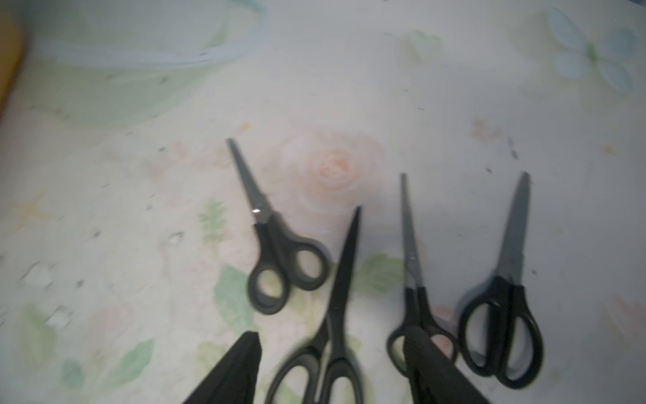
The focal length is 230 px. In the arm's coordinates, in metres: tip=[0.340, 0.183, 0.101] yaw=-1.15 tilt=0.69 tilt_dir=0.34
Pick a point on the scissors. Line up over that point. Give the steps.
Scissors: pixel (281, 244)
Spot straight below the gripper: (318, 301)
Error right in the image ~ -0.031 m
Error up in the image ~ 0.041 m
Image right, in the arm's axes = (cos(yaw), sin(yaw)) = (cos(-1.15), sin(-1.15)) = (0.408, -0.913)
Image up, in the arm's axes = (-sin(yaw), cos(yaw)) = (0.913, 0.408)
Move = error right * image right + error up * image up = -0.031 * (0.408, -0.913) + 0.041 * (0.913, 0.408) = (0.025, 0.045) m
New position = tip + move = (0.340, 0.183) + (0.025, 0.045) = (0.365, 0.228) m
Distance to move = sqrt(0.025**2 + 0.045**2) = 0.051 m
Lined up before the move (within 0.02 m)? 0.051 >= 0.02, so no
